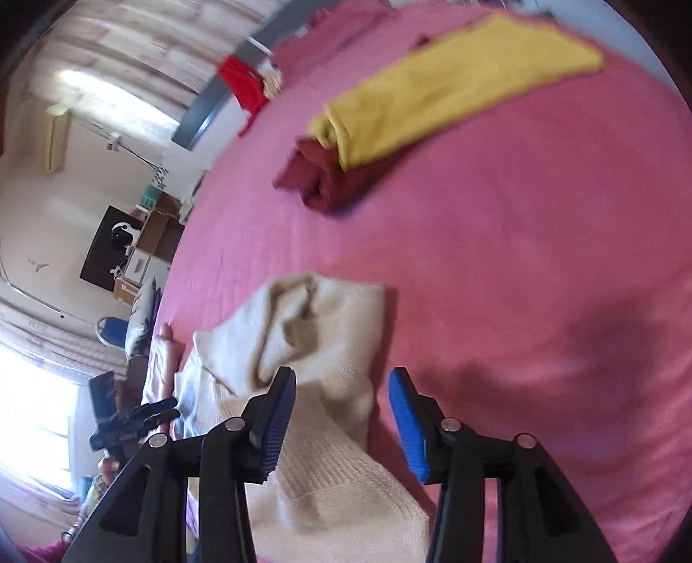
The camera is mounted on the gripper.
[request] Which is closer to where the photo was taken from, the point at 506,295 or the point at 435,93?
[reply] point at 506,295
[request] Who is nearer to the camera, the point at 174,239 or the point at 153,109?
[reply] point at 153,109
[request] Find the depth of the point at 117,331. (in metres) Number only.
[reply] 1.235
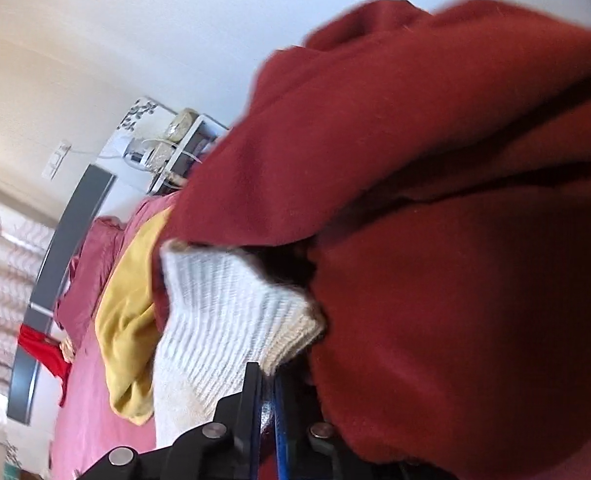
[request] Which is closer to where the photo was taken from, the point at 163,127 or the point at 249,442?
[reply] point at 249,442
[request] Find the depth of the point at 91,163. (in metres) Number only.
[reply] 1.306
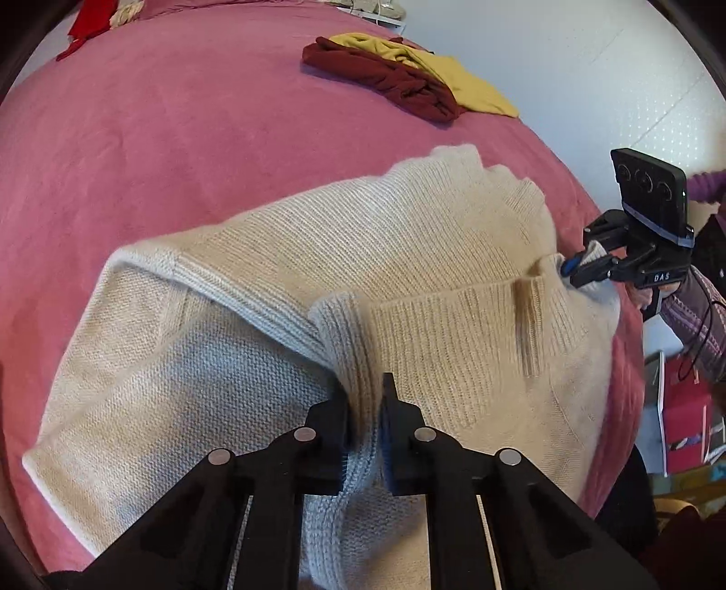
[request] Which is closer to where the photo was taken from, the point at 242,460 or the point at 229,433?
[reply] point at 242,460
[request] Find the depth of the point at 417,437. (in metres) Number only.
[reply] 0.072
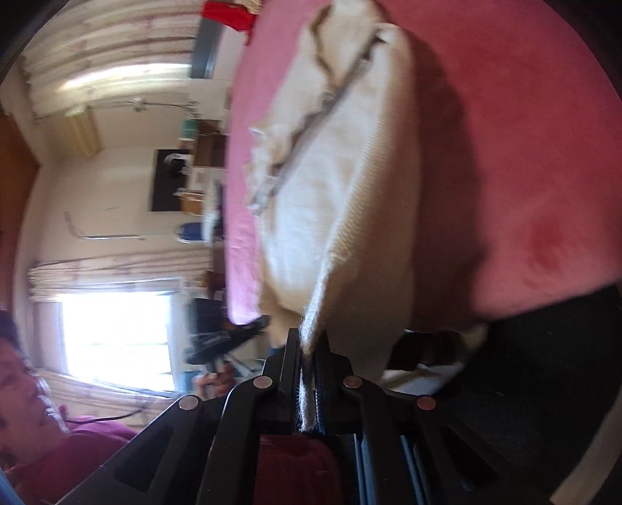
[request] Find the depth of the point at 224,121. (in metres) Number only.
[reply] 1.810
